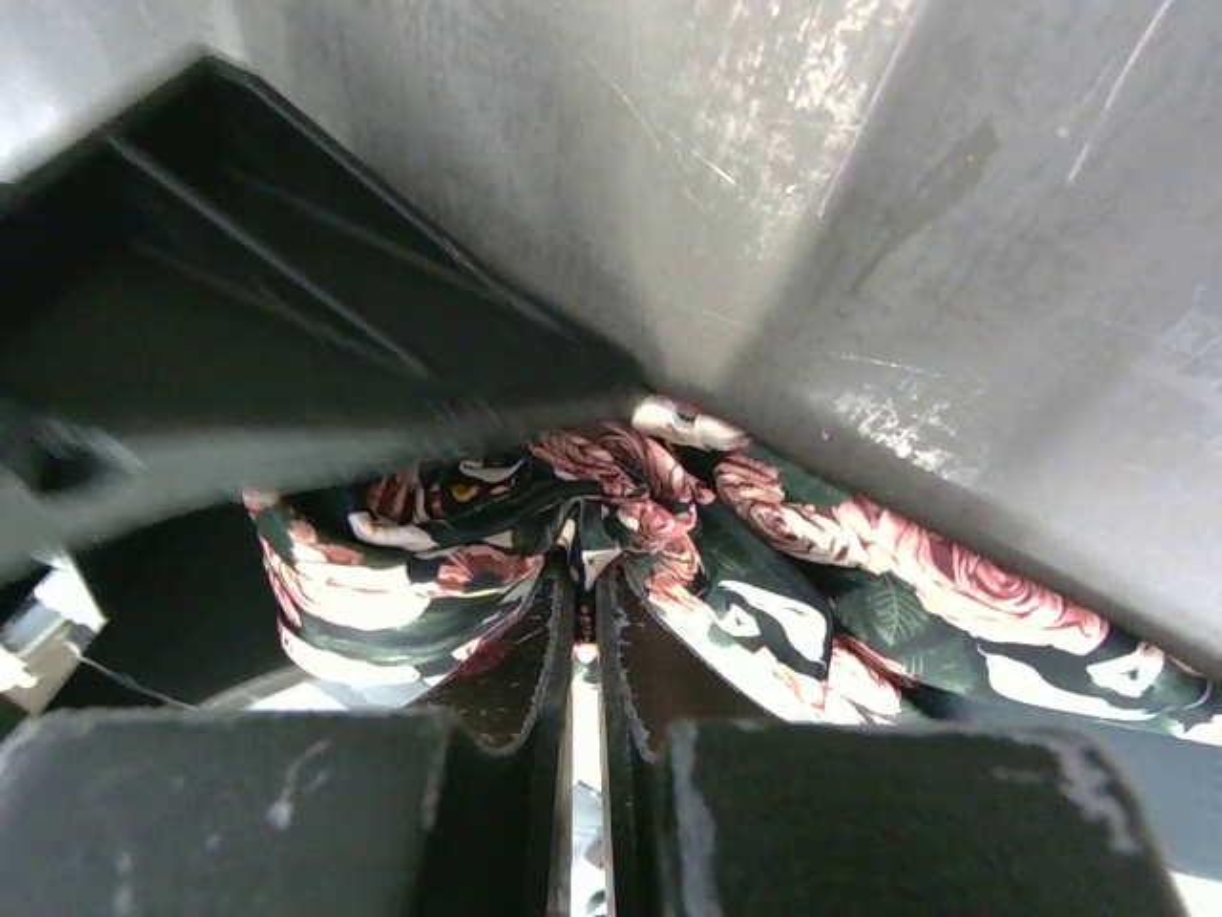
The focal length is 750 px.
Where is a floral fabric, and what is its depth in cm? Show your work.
Location: (829, 606)
Edges: (253, 518), (1044, 587)
Size in the image = sqrt((1044 - 253)^2 + (587 - 518)^2) = 794 px
Real size: about 13.1 cm
Depth = focal length * real size / size in the image = 750 * 13.1 / 794 = 12.4 cm
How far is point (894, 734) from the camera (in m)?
0.034
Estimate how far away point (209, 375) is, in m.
0.095
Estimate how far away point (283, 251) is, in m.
0.109
